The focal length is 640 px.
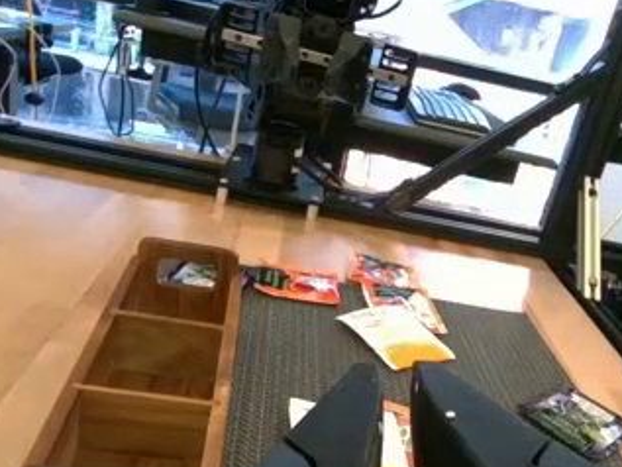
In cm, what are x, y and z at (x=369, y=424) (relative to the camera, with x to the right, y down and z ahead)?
(0.7, 2.4, 7.8)

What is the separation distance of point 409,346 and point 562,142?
396 millimetres

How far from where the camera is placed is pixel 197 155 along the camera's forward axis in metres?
0.821

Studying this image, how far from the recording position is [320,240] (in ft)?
2.271

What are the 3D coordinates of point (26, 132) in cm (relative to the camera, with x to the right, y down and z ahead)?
(-34.1, -11.9, 78.7)

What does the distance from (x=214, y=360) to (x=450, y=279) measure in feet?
1.139

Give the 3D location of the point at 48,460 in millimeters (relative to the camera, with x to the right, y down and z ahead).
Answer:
(-111, 96, 265)

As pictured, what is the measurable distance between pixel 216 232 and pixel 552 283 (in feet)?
1.240

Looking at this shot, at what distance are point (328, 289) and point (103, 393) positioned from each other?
0.296 meters

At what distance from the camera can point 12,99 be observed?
7.015 ft

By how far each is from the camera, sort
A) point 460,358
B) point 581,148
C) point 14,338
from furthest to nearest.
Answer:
point 581,148 → point 460,358 → point 14,338

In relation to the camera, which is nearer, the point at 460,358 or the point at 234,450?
the point at 234,450

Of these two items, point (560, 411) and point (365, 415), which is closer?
point (365, 415)

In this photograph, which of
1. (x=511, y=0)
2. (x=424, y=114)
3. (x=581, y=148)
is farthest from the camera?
(x=511, y=0)

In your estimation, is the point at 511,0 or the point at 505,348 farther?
the point at 511,0

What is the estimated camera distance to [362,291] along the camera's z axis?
1.926 ft

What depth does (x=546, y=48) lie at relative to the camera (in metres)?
3.128

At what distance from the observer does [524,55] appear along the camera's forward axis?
10.325ft

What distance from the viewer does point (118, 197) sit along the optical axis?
27.43 inches

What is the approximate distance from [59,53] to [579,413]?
242.2 centimetres

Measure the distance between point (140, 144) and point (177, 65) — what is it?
1.127 ft

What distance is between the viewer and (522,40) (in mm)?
3118

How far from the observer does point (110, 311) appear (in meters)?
0.378
